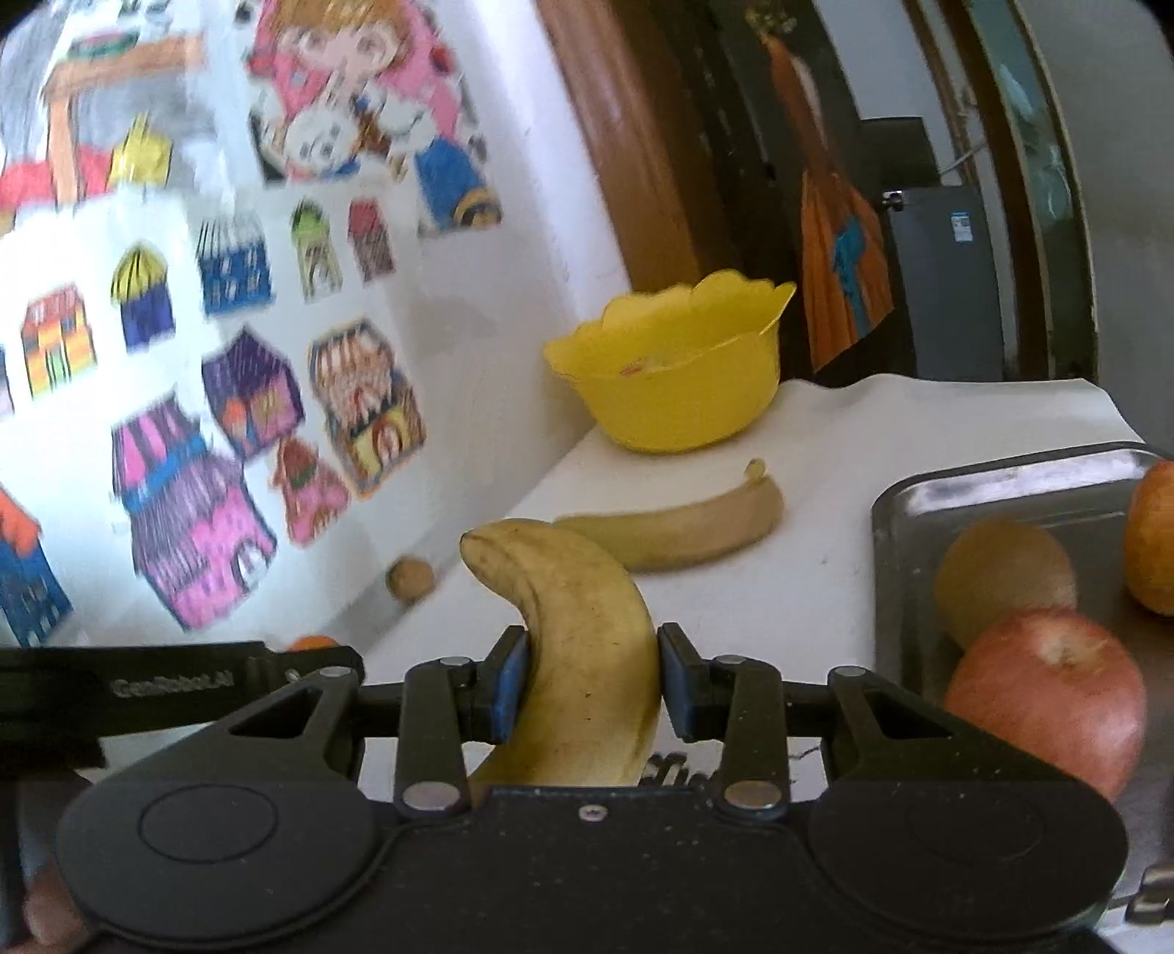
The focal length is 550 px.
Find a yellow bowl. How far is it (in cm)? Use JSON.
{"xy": [676, 382], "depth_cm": 38.1}
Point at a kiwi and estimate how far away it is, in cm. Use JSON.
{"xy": [1007, 581], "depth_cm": 15.2}
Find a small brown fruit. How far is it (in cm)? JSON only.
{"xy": [408, 577], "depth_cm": 33.7}
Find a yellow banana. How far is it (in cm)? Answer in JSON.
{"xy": [587, 660], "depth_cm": 11.9}
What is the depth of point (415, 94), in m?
0.359
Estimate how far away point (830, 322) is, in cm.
87.1
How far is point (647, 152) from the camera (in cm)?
46.5
